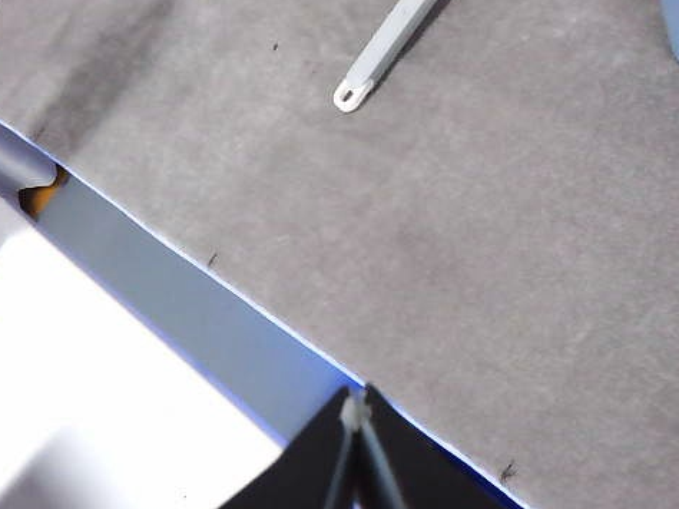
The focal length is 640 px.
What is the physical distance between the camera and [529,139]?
356 mm

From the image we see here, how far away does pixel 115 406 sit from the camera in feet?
1.320

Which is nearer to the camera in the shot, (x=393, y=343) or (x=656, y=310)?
(x=656, y=310)

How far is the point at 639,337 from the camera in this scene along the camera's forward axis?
0.970 feet

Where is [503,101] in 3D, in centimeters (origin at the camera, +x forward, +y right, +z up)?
(37.1, 9.4, 8.8)

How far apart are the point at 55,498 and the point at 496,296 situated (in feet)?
0.956

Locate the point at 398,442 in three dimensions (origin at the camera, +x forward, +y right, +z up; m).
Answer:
(0.102, 0.010, -0.030)

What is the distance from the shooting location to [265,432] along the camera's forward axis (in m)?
0.362

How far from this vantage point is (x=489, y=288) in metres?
0.334

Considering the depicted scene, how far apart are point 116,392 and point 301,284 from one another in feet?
0.449

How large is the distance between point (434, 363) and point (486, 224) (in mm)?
80

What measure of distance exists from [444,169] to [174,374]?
0.204 m

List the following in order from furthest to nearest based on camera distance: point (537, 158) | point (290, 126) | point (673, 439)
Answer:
point (290, 126), point (537, 158), point (673, 439)

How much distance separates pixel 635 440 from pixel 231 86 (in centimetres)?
34.4

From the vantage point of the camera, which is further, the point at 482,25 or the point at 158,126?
the point at 158,126

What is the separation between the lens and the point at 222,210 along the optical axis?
0.429 m

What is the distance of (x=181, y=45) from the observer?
0.505m

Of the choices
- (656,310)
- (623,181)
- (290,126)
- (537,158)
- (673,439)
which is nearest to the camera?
(673,439)

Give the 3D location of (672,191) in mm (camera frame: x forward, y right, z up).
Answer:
(313, 162, 31)

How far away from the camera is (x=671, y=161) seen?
319 mm

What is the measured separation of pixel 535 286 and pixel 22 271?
0.364 metres

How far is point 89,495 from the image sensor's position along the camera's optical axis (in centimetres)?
38.7

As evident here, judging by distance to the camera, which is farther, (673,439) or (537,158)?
(537,158)
